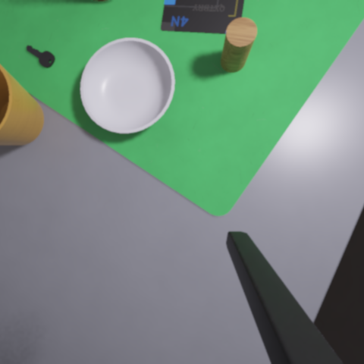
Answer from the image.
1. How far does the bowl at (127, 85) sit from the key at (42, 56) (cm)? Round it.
11 centimeters
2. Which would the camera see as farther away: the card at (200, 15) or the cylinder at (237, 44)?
the card
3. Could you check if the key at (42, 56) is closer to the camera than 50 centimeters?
yep
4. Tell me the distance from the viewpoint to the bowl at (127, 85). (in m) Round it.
0.36 meters
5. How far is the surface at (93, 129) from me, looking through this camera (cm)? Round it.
37 centimeters
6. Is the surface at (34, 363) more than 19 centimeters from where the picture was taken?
yep
